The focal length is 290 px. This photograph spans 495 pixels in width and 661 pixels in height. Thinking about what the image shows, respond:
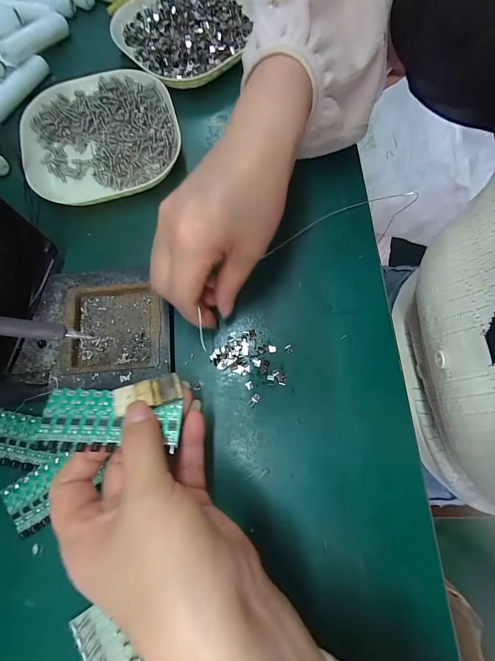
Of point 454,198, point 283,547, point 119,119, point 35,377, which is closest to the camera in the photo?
point 283,547

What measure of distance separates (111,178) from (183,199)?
0.152 m

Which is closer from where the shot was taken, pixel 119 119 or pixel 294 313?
pixel 294 313

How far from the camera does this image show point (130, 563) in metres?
0.114

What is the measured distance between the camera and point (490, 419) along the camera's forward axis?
19.8 cm

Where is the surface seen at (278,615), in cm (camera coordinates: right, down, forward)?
(1.3, 12.3, 12.5)

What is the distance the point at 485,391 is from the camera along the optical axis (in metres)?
0.203

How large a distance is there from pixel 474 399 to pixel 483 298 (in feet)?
0.239

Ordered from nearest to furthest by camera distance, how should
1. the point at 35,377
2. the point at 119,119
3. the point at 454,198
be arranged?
1. the point at 35,377
2. the point at 119,119
3. the point at 454,198

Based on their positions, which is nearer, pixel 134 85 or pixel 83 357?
pixel 83 357

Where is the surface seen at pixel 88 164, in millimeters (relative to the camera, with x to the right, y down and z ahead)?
(-152, -159, 278)

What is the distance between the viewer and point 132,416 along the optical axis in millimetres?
162

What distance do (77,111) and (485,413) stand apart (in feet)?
1.443

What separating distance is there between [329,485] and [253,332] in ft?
0.406

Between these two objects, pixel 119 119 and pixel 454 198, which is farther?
pixel 454 198

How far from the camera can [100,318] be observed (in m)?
0.239

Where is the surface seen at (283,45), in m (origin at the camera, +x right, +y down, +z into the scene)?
(0.023, -0.181, 0.184)

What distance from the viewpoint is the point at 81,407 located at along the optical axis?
17.6 cm

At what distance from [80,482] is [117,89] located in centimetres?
34.8

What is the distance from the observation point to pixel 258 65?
19.4 centimetres

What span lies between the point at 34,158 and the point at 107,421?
0.267m

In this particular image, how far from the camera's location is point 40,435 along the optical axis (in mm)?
165

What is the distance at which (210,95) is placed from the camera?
0.307 m
